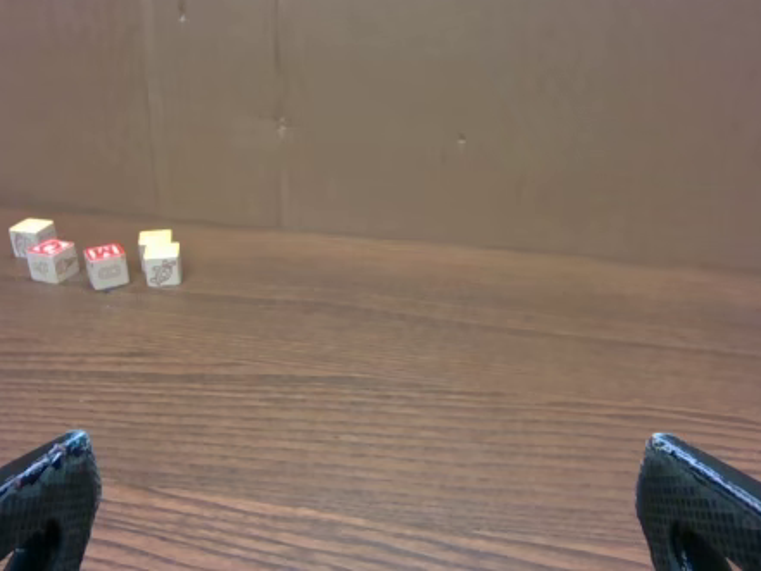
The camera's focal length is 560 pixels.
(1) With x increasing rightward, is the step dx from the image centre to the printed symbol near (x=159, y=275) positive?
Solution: No
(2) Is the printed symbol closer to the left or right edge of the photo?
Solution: Left
